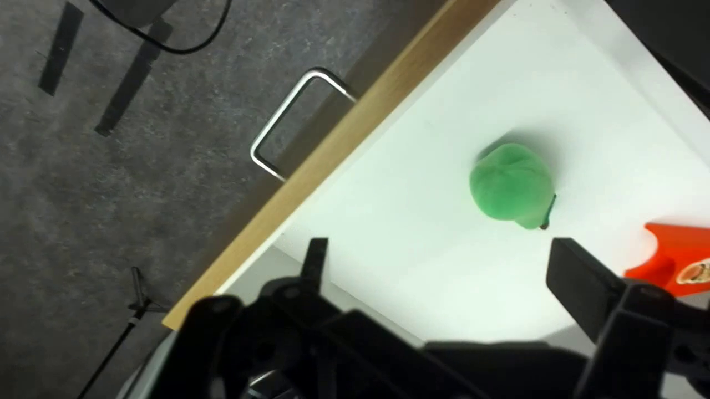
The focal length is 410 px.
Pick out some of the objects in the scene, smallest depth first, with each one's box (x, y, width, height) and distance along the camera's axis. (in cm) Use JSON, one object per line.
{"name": "green toy pear", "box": [469, 144, 86, 85], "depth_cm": 32.9}
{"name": "white wooden drawer", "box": [208, 0, 502, 342], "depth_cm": 35.2}
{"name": "orange plastic package", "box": [625, 223, 85, 74], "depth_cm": 39.8}
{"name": "black tripod stand", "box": [77, 267, 91, 132], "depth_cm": 176.2}

